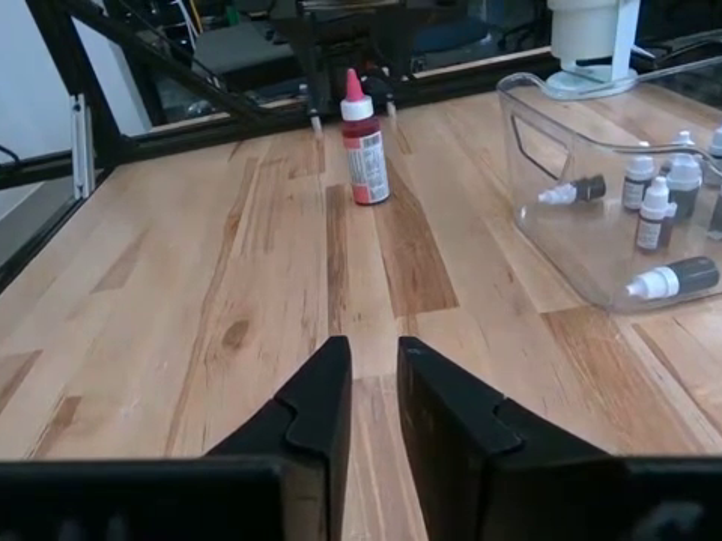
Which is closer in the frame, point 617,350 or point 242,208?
point 617,350

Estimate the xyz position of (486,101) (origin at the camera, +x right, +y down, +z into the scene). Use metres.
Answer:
(0.168, -0.229, 0.670)

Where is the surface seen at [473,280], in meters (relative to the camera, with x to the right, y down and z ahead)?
(0.077, 0.007, 0.346)

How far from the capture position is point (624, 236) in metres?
0.30

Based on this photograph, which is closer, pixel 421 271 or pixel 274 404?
pixel 274 404

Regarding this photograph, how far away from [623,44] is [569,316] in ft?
1.40

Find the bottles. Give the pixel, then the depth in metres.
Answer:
(685, 190), 0.345 metres

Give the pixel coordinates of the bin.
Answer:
(624,286)

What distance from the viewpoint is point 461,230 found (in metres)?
0.40

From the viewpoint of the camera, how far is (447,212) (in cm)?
43.1

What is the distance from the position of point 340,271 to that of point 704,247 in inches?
9.73

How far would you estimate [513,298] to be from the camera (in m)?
0.32

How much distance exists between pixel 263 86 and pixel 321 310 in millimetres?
788

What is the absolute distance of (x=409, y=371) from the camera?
0.290 ft

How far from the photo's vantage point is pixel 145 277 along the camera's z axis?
0.42 metres

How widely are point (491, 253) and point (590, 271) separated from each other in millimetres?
69

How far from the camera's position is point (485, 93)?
0.70 metres

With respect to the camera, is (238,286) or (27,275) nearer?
(238,286)

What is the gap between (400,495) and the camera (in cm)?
22.2
